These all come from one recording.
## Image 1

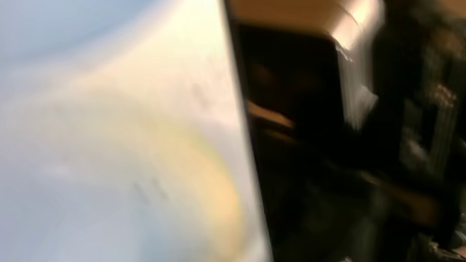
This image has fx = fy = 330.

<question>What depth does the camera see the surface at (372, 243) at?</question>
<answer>Around 9.8 centimeters.</answer>
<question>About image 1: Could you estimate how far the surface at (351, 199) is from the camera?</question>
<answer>Around 10.6 centimeters.</answer>
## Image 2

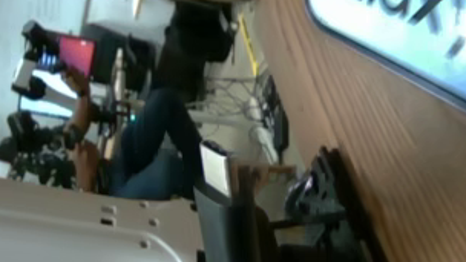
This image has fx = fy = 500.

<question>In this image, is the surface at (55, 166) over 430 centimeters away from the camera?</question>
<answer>Nope.</answer>
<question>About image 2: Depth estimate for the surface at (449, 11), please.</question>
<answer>Around 7.1 centimeters.</answer>
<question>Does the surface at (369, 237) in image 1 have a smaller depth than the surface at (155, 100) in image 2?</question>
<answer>Yep.</answer>
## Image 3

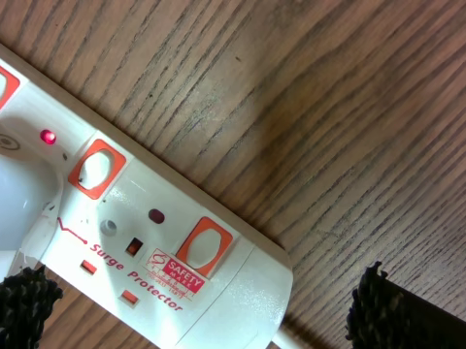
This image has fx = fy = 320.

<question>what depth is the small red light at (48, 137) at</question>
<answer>Around 12.1 centimeters.</answer>
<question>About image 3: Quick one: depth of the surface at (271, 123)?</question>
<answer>Around 13.9 centimeters.</answer>
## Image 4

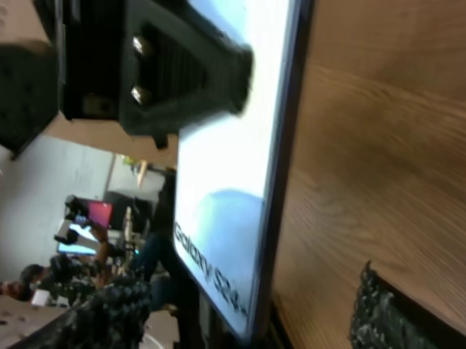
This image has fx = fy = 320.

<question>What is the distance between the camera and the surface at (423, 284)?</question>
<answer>Around 27.9 centimeters.</answer>
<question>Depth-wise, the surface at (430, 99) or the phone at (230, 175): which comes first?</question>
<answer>The phone at (230, 175).</answer>
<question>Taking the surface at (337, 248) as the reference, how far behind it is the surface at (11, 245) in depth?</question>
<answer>Around 328.3 centimeters.</answer>
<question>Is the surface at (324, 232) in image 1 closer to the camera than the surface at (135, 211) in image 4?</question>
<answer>Yep.</answer>
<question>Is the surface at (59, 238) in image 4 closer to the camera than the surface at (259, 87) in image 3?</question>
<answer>Nope.</answer>
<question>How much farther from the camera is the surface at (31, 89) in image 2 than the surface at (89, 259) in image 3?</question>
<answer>229.6 centimeters.</answer>
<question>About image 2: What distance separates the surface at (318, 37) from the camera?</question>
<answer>Around 62.9 centimeters.</answer>
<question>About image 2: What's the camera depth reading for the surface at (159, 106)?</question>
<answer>Around 230.4 centimeters.</answer>
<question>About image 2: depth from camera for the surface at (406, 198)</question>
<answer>Around 40.3 centimeters.</answer>
